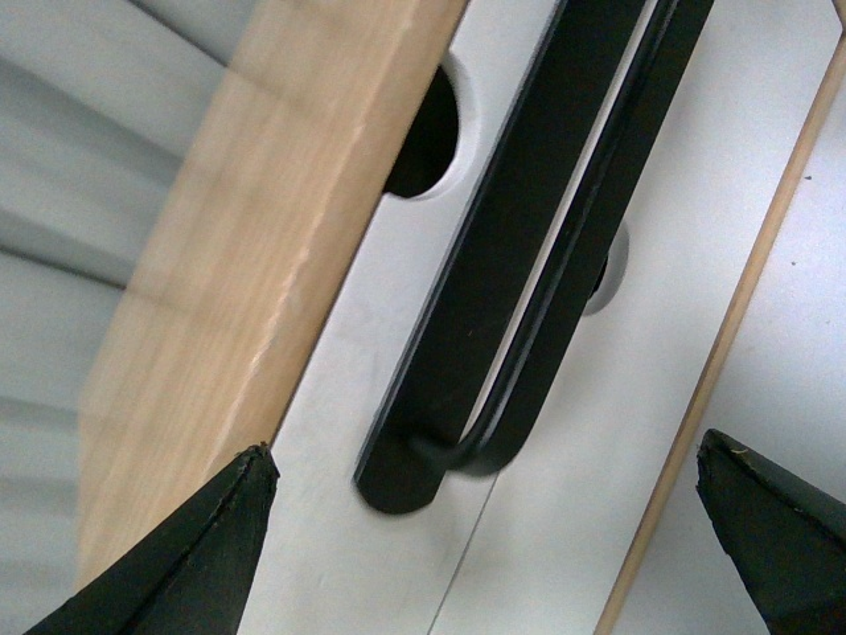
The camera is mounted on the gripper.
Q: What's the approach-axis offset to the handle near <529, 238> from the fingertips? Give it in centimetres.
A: 5.7cm
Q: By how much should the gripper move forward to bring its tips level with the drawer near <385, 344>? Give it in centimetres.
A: 3.9cm
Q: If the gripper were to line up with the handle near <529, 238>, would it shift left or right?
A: Right
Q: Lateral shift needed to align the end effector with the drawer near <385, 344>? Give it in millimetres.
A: Left by 19mm
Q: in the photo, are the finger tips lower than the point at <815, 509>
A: No
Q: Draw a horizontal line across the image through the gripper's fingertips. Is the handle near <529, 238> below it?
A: No
